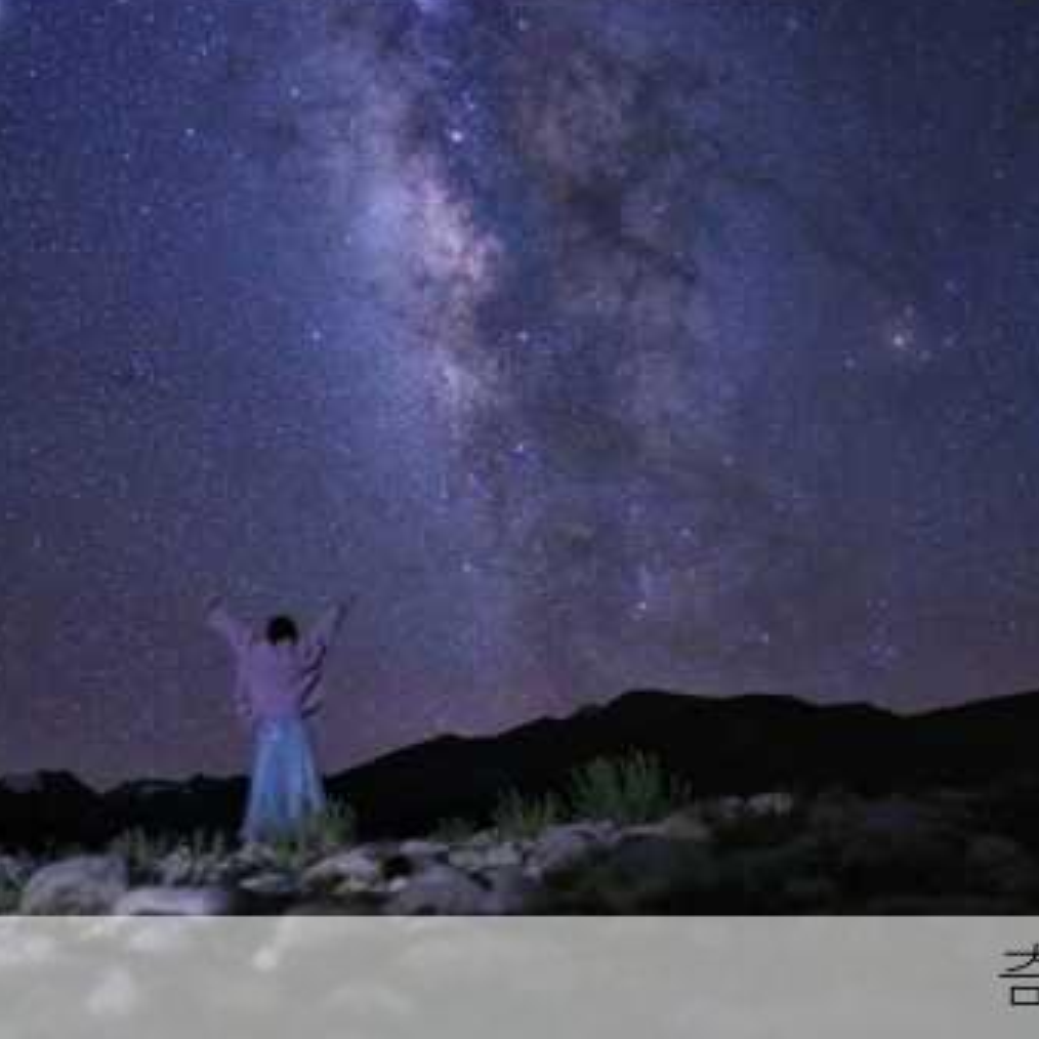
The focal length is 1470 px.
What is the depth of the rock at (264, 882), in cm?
871.9
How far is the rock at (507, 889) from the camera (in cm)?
689.8
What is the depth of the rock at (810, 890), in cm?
635.2
